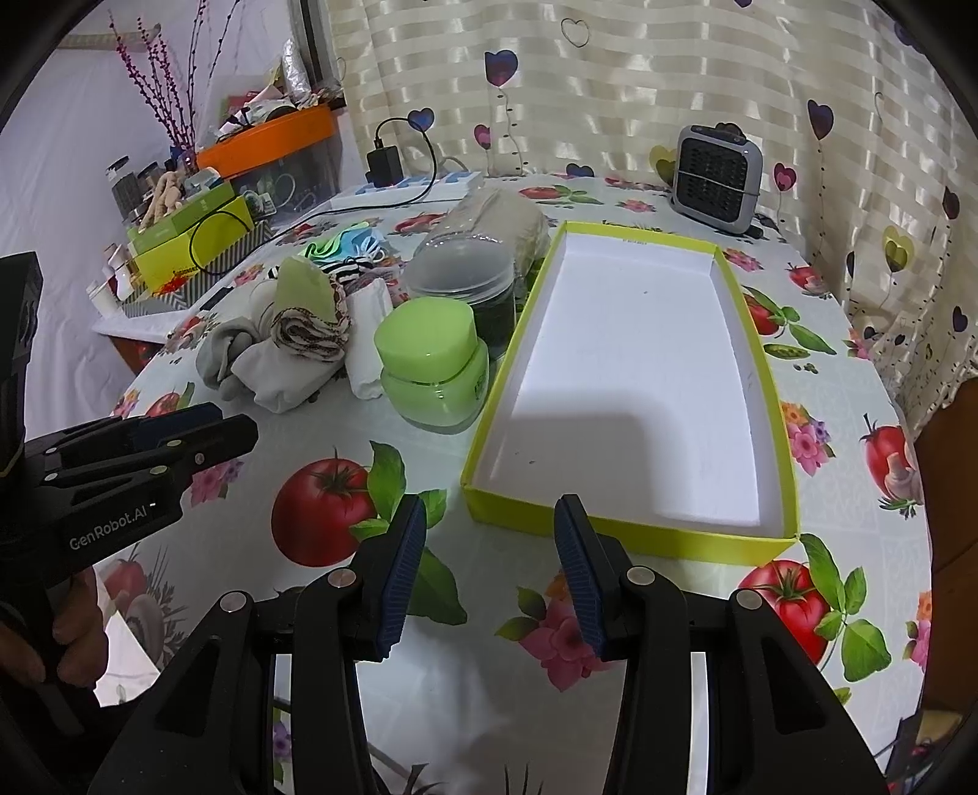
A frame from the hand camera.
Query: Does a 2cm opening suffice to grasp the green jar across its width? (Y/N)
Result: N
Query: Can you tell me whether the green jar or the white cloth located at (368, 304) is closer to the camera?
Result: the green jar
